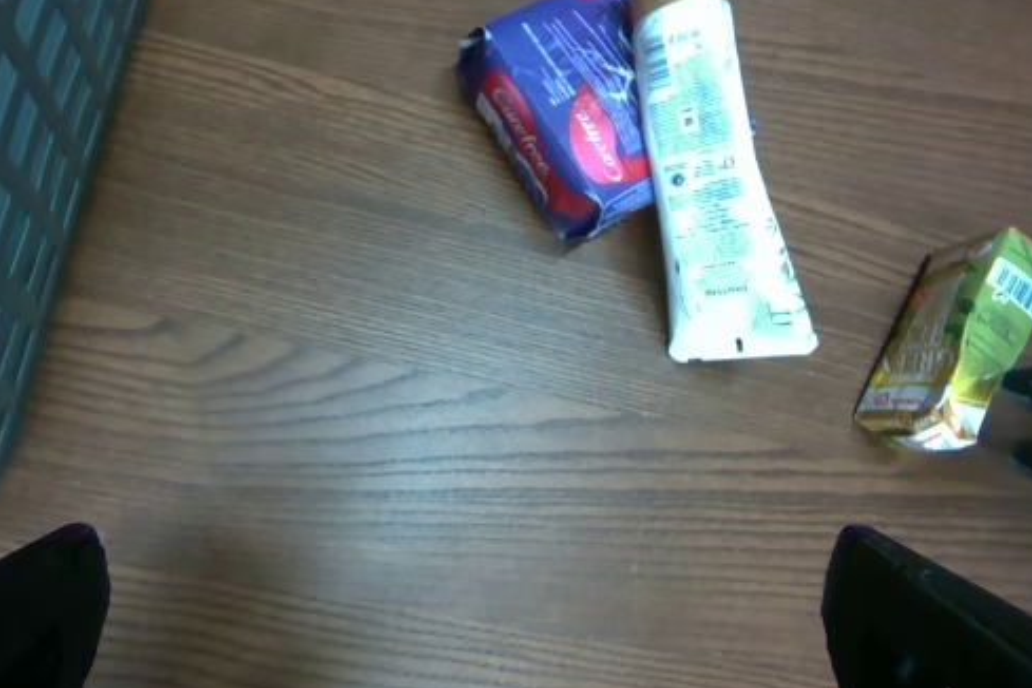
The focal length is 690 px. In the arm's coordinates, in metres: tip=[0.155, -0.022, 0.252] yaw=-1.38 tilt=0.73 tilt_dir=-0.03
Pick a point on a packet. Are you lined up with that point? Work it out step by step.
Packet: pixel (973, 307)
Where the gripper would land, going straight down: (350, 514)
Gap right in the picture: about 0.333 m
Gap up in the picture: about 0.112 m
Picture right, in the arm's axes = (cos(yaw), sin(yaw)) = (cos(-1.38), sin(-1.38)) = (0.190, -0.982)
Picture up, in the arm's axes = (-sin(yaw), cos(yaw)) = (0.982, 0.190)
Move = gap right * picture right + gap up * picture up = 0.333 * (0.190, -0.982) + 0.112 * (0.982, 0.190) = (0.173, -0.306) m
Goal = tip + move = (0.155, -0.022) + (0.173, -0.306) = (0.328, -0.328) m
Distance to move = sqrt(0.173^2 + (-0.306)^2) = 0.352 m
Lined up (within 0.02 m)? 0.352 >= 0.02, so no
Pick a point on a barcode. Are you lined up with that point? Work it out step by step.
Barcode: pixel (1011, 281)
Where the gripper would land, going straight down: (350, 514)
Gap right in the picture: about 0.361 m
Gap up in the picture: about 0.128 m
Picture right, in the arm's axes = (cos(yaw), sin(yaw)) = (cos(-1.38), sin(-1.38)) = (0.190, -0.982)
Picture up, in the arm's axes = (-sin(yaw), cos(yaw)) = (0.982, 0.190)
Move = gap right * picture right + gap up * picture up = 0.361 * (0.190, -0.982) + 0.128 * (0.982, 0.190) = (0.194, -0.330) m
Goal = tip + move = (0.155, -0.022) + (0.194, -0.330) = (0.349, -0.352) m
Distance to move = sqrt(0.194^2 + (-0.330)^2) = 0.383 m
Lined up (within 0.02 m)? 0.383 >= 0.02, so no
